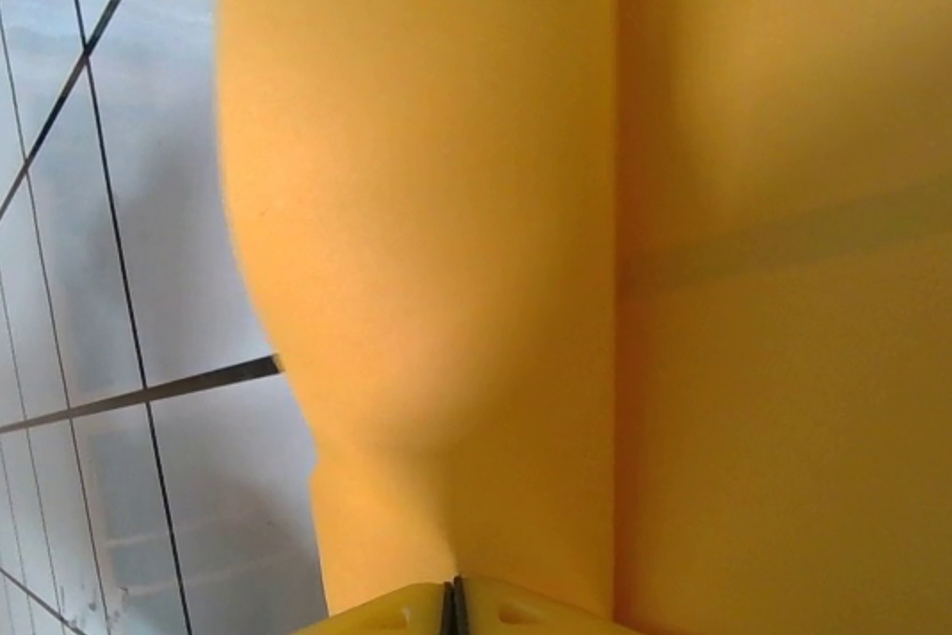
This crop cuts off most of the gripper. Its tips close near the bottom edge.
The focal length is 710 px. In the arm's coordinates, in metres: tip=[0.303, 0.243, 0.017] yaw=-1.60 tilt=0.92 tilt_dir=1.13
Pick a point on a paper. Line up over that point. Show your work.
Paper: pixel (673, 280)
Spot straight below the gripper: (495, 600)
Gap right in the image ≈ 0.027 m
Gap up in the image ≈ 0.044 m
Image right, in the arm's axes = (cos(yaw), sin(yaw)) = (cos(-1.60), sin(-1.60)) = (-0.029, -1.000)
Image up, in the arm's axes = (-sin(yaw), cos(yaw)) = (1.000, -0.029)
Move = gap right × image right + gap up × image up = 0.027 × (-0.029, -1.000) + 0.044 × (1.000, -0.029) = (0.043, -0.028) m
Goal = tip + move = (0.303, 0.243) + (0.043, -0.028) = (0.346, 0.215) m
Length of the move = √(0.043² + (-0.028)²) = 0.051 m
Already lined up (within 0.02 m)? 0.051 ≥ 0.02, so no
